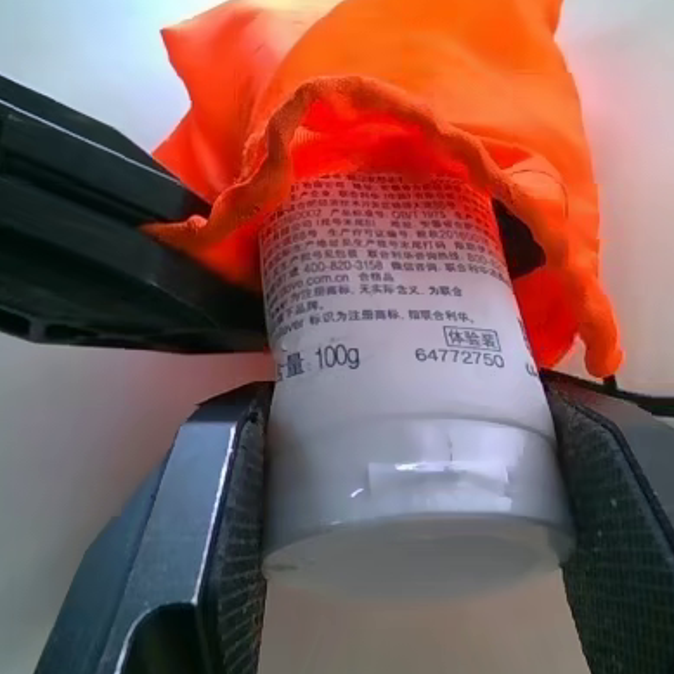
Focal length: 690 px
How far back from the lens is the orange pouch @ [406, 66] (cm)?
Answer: 10.8 centimeters
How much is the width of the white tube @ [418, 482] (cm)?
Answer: 3.3 centimeters
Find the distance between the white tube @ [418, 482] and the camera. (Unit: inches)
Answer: 2.9 inches
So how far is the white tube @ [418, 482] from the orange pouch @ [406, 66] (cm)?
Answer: 7.0 centimeters
